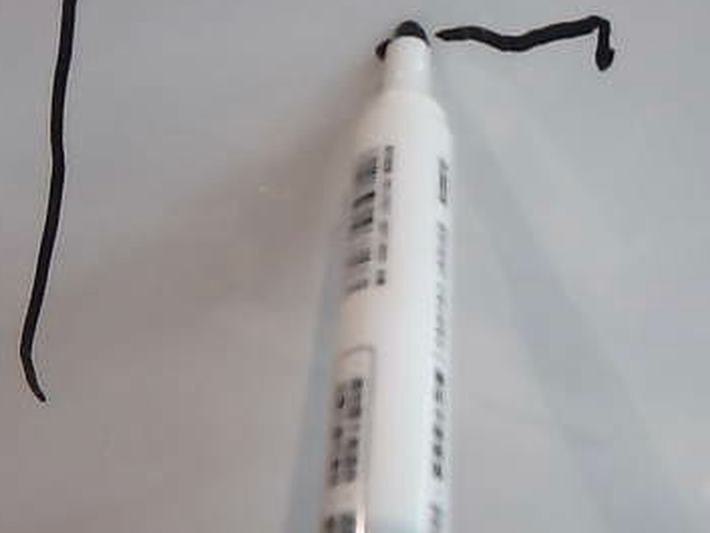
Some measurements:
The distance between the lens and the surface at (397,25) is 15.9 cm.
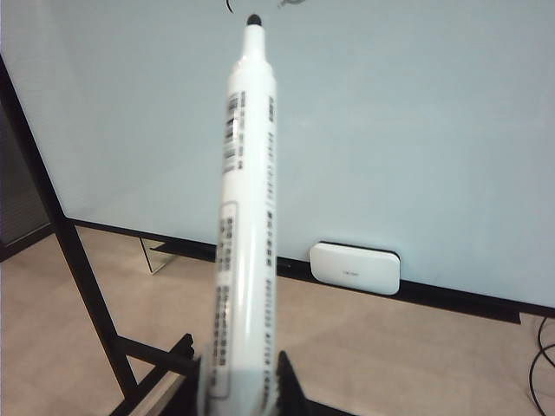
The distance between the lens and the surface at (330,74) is 47.2 cm.
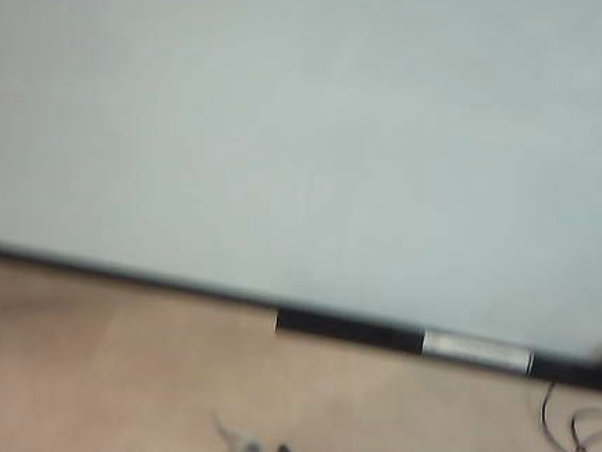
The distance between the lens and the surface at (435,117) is 51.0 cm.
